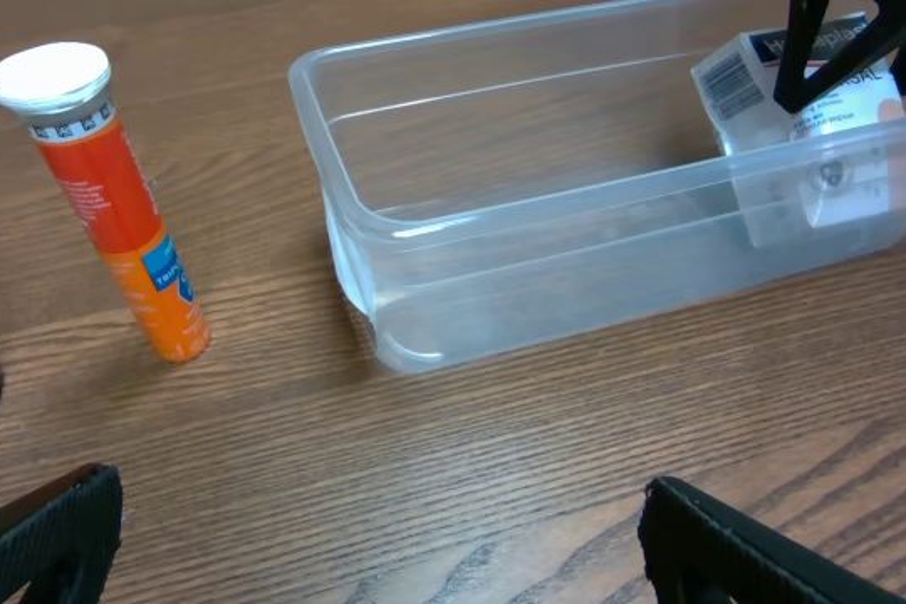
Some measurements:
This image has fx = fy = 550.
Q: Vertically, in the gripper's view, how far is the container near (536, 218) from the jaws' center line? In centimetres, please. Reply in plain English.
A: That's 2.0 centimetres up, gripper frame.
Q: is the gripper right of the container near (536, 218)
A: No
Q: To point the jaws dead-on at the white cap near (51, 76), how much should they move horizontally and vertically in the gripper's frame? In centimetres, please. Reply in plain English.
A: 9.7 centimetres left and 6.2 centimetres up, roughly.
Q: How far does the hand need to go straight ahead to be even with the white cap near (51, 76)? In centimetres, please. Reply in plain English.
A: Something like 10.2 centimetres.
Q: Tool tip moves 6 centimetres along its heading. Still short of the container near (536, 218) afterwards?
A: Yes
